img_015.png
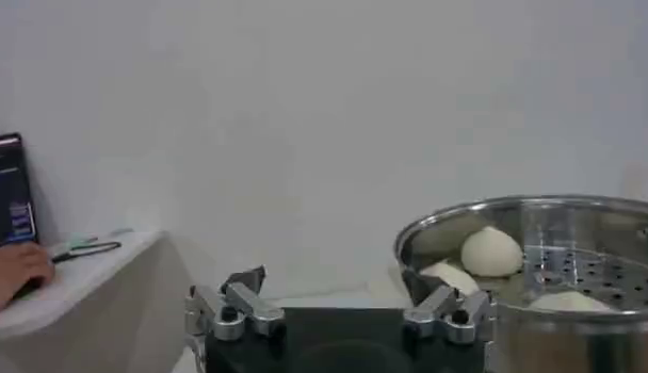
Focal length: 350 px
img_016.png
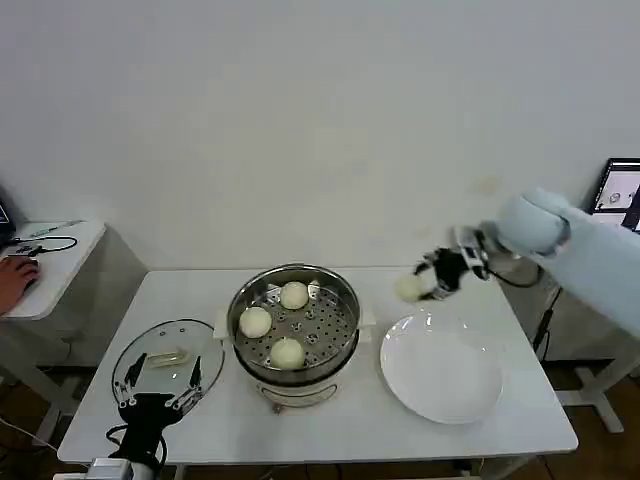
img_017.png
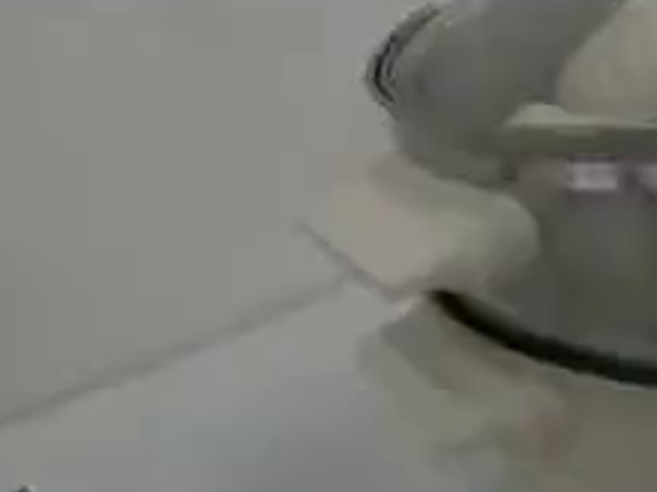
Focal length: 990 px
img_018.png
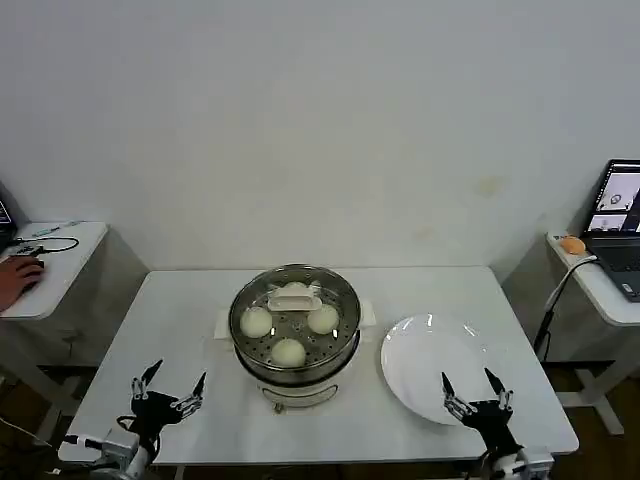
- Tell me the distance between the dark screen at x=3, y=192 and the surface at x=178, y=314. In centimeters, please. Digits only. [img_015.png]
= 47.1
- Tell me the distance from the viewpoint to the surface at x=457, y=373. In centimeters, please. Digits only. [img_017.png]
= 32.0
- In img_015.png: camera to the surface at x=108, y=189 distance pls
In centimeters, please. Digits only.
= 77.7
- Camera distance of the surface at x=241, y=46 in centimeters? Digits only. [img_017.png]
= 66.4
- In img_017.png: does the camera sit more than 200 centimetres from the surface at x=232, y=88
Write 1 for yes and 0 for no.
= 0
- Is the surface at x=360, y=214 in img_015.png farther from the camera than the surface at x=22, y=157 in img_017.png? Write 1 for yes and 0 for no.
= 1
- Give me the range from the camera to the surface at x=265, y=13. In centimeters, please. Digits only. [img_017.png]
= 66.1
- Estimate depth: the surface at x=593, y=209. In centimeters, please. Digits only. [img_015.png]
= 44.0
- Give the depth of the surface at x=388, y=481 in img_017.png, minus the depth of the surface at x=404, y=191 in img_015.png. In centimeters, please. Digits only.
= -21.9
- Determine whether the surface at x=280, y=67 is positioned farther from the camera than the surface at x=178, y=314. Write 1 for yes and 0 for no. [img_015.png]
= 0
